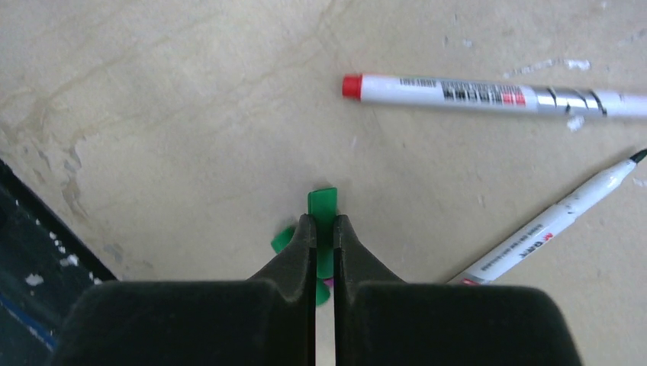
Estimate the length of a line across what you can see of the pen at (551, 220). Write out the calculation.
Real size ≈ 1.1 cm
Edge pixels: (544, 211), (560, 232)
Size in the image = √((560 - 544)² + (232 - 211)²) = 26 px
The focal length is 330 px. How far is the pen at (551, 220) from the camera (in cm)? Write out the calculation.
Distance = focal length · real size / size in the image = 330 · 1.1 / 26 = 14.0 cm
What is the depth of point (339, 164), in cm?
14.8
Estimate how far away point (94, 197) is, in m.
0.174
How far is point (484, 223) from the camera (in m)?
0.146
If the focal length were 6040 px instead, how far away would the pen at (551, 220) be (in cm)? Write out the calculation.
Distance = focal length · real size / size in the image = 6040 · 1.1 / 26 = 255.5 cm
